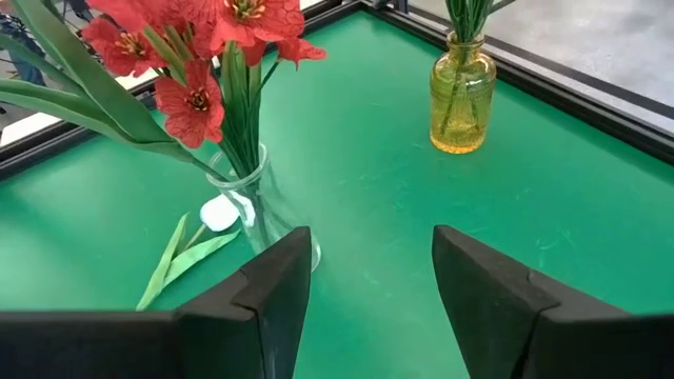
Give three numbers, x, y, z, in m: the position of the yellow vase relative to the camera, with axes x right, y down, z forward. 0.127, -0.116, 0.333
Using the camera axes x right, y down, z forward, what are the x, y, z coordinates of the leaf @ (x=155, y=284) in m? -0.182, 0.099, 0.343
